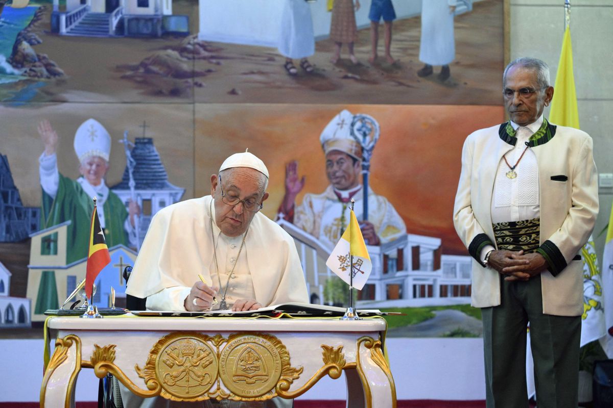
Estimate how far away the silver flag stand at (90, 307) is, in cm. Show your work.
Endpoints: (80, 316), (102, 316)
True span ≈ 7.9 cm
Span in the image = 102 − 80 = 22 px
Focal length ≈ 1470 px
Depth = focal length × true span / span in the image = 1470 × 7.9 / 22 = 527.9 cm
